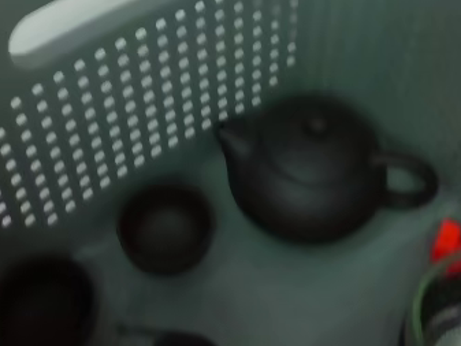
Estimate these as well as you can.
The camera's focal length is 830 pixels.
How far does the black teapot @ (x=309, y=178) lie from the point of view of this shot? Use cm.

38.1 centimeters

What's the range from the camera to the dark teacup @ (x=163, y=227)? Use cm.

40.5 centimeters

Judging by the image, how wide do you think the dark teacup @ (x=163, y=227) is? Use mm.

44 millimeters

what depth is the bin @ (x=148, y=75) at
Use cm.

36.7 centimeters

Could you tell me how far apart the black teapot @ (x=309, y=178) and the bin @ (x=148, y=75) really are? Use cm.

8.8 centimeters

